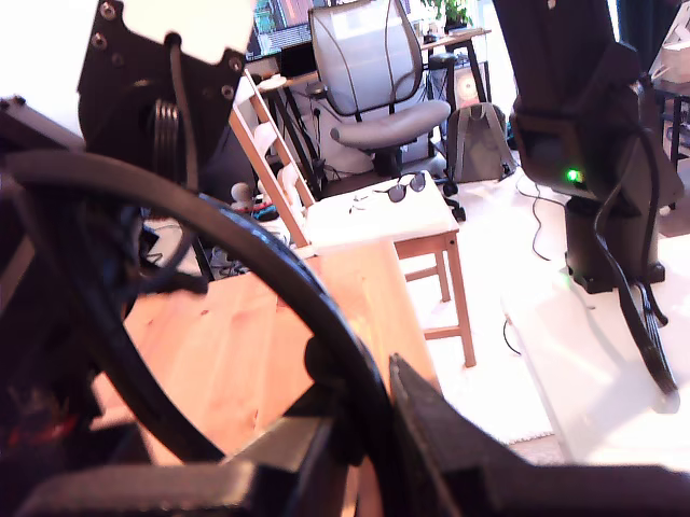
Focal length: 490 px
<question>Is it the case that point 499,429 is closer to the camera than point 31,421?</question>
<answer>no</answer>
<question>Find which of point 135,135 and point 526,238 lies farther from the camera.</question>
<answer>point 526,238</answer>
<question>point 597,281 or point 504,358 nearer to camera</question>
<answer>point 597,281</answer>
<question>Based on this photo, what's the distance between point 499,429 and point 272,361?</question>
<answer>958 millimetres</answer>
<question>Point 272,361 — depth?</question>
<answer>408 millimetres</answer>
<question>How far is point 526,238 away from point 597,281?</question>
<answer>1757 millimetres</answer>
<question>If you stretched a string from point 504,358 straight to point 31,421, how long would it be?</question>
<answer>1393 millimetres</answer>
